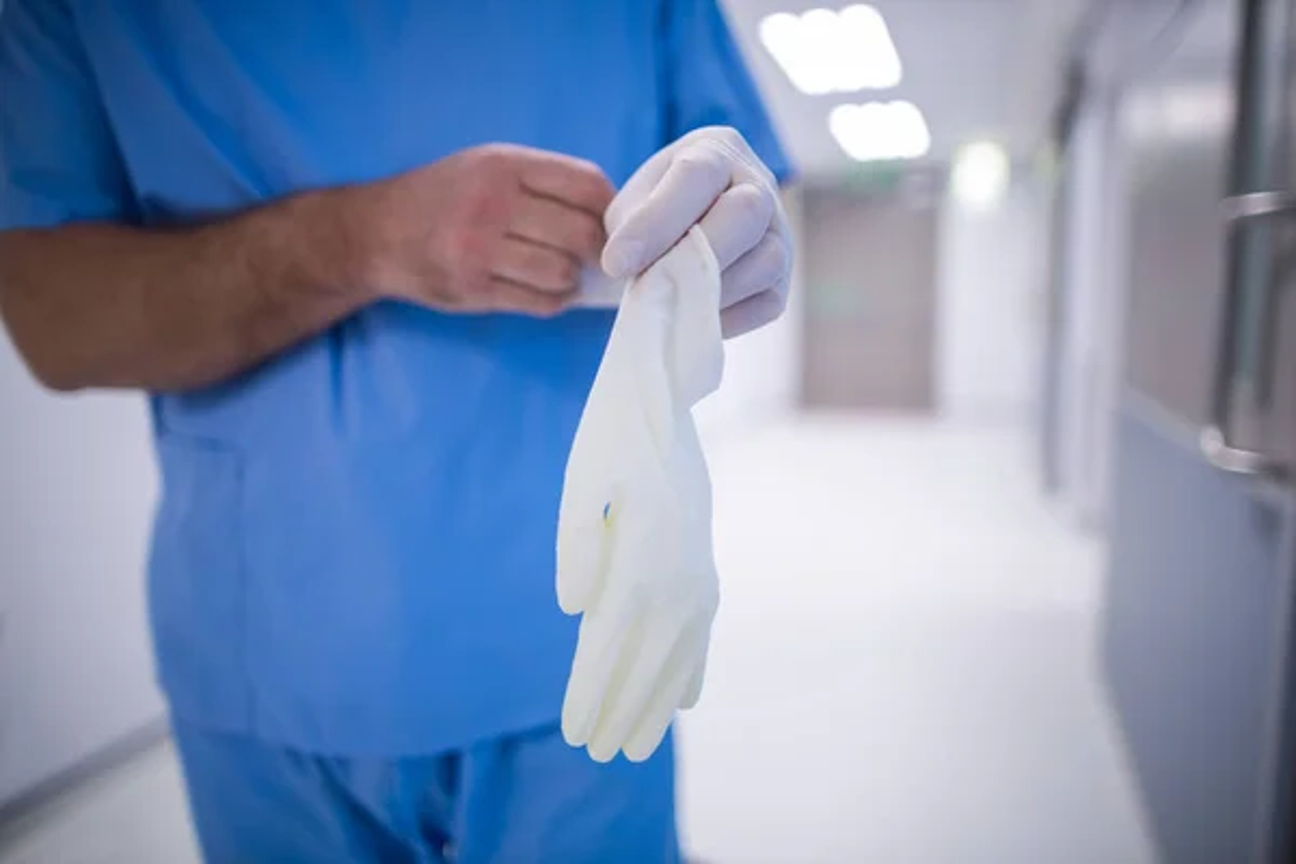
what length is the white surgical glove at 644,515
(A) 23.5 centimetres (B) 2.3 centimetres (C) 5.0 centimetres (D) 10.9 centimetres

A

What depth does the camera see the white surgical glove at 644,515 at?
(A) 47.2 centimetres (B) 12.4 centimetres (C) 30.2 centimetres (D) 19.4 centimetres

A

